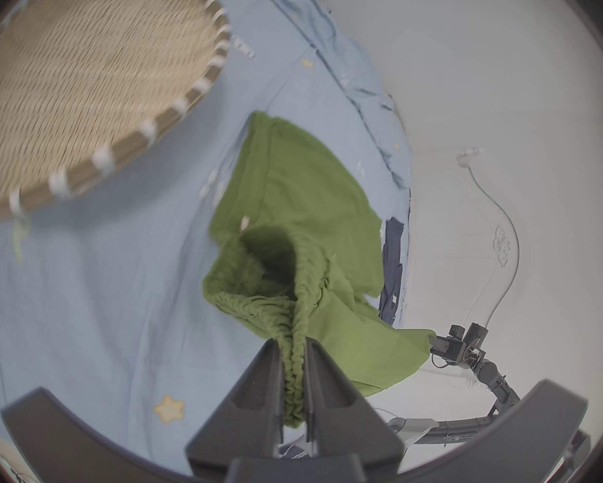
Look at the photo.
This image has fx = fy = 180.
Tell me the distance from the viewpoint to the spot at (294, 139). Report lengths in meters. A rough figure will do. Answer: 0.25 meters
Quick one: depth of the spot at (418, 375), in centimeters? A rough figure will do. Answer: 72 centimeters
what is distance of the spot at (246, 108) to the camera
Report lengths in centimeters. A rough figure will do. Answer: 20 centimeters
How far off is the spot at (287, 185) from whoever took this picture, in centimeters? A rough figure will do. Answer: 23 centimeters
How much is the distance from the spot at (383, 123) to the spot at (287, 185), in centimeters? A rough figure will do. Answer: 62 centimeters
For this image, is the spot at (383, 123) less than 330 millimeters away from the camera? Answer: no
